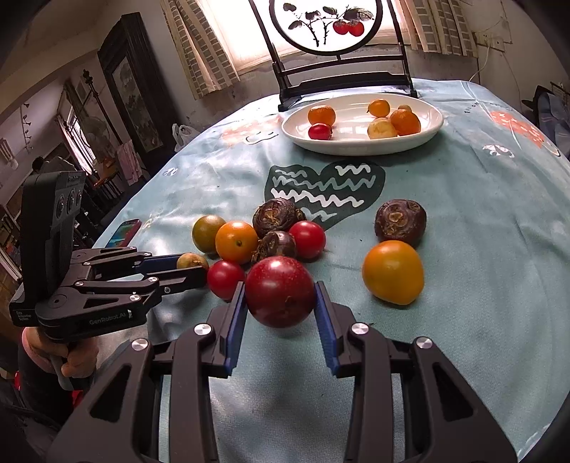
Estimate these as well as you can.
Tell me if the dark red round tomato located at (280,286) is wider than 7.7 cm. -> No
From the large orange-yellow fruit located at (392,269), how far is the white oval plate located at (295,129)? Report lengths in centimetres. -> Close to 29.4 cm.
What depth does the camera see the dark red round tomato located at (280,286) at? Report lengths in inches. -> The dark red round tomato located at (280,286) sits about 4.0 in away.
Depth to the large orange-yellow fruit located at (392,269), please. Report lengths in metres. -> The camera is 0.111 m from the large orange-yellow fruit located at (392,269).
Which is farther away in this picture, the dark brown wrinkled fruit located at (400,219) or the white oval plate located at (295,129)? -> The white oval plate.
